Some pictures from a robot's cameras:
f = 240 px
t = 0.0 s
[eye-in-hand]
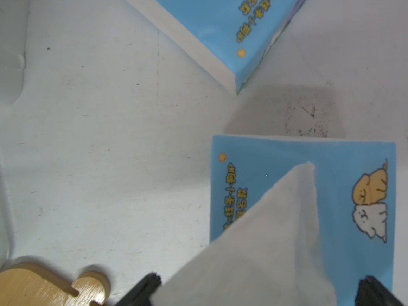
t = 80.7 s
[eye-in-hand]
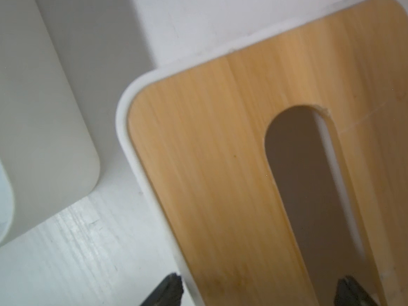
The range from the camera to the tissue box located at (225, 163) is 8.8 cm.
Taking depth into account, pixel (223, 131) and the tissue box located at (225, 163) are 1.1 cm apart.
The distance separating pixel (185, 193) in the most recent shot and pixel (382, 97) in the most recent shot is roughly 8.5 cm.
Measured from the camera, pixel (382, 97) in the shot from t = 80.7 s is 8.2 cm away.
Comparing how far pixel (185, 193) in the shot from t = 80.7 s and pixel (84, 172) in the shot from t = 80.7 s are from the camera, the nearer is pixel (185, 193) in the shot from t = 80.7 s.
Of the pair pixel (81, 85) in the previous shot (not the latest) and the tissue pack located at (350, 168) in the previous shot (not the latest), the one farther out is pixel (81, 85) in the previous shot (not the latest).
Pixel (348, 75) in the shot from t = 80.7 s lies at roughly 8.2 cm from the camera.
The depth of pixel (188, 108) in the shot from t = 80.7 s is 8.6 cm.
